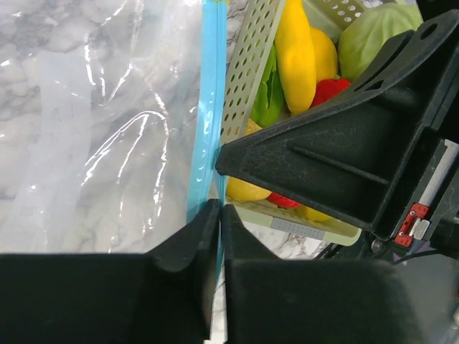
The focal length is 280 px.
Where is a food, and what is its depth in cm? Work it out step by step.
Location: (295, 55)
Endpoints: (276, 59), (314, 54)
Size in pixels = √((314 − 276)² + (59 − 54)²) = 38 px
True size ≈ 3.7 cm
Distance = focal length × true size / size in pixels = 280 × 3.7 / 38 = 27.3 cm
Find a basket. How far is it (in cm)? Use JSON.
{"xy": [330, 16], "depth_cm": 36.6}
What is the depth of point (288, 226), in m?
0.279
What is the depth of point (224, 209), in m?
0.129
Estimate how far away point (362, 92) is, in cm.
13.0
